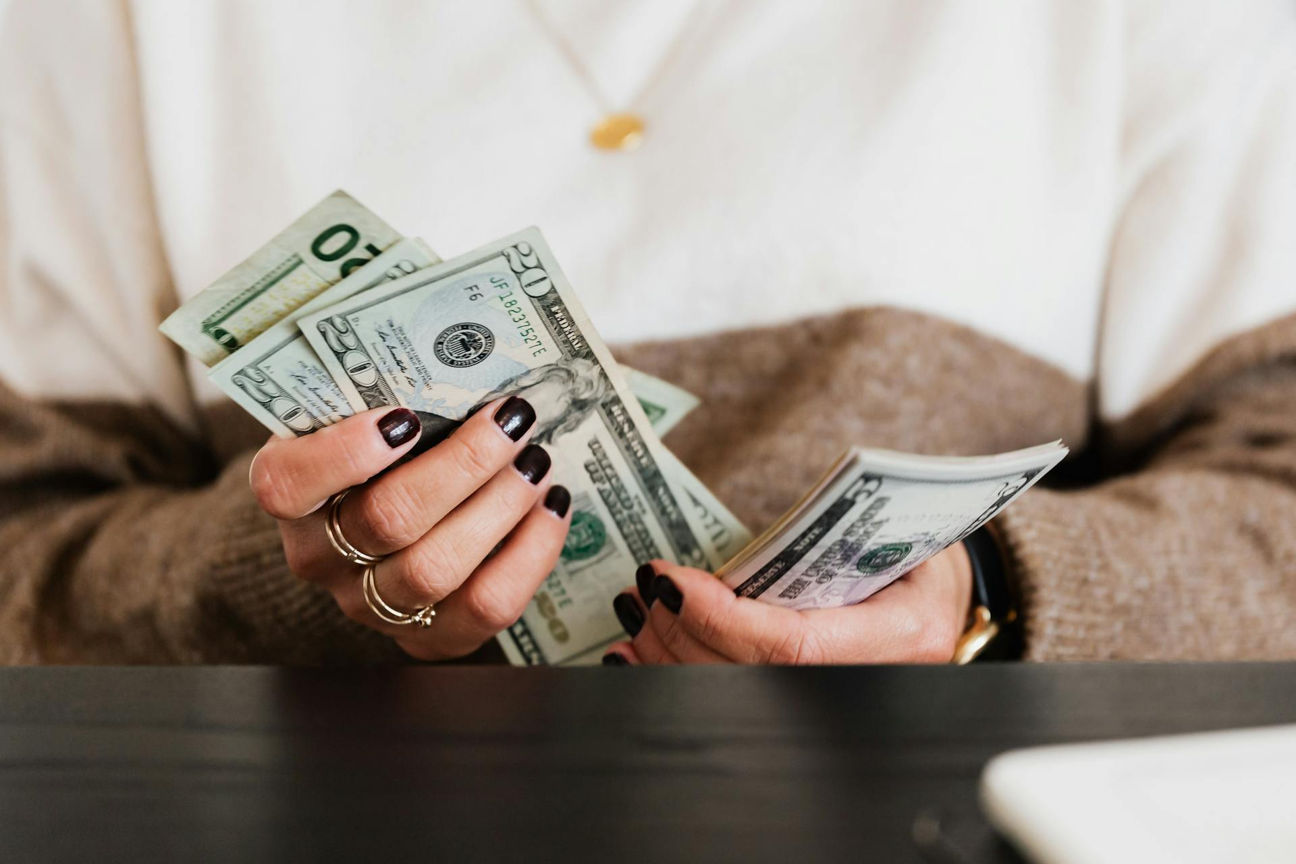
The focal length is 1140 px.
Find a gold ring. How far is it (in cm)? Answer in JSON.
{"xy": [342, 541], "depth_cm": 28.6}
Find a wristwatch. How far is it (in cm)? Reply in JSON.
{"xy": [989, 605], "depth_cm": 31.3}
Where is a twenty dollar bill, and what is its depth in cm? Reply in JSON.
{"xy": [573, 403], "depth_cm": 30.4}
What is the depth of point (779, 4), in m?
0.397
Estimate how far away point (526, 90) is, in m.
0.400
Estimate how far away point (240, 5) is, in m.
0.398
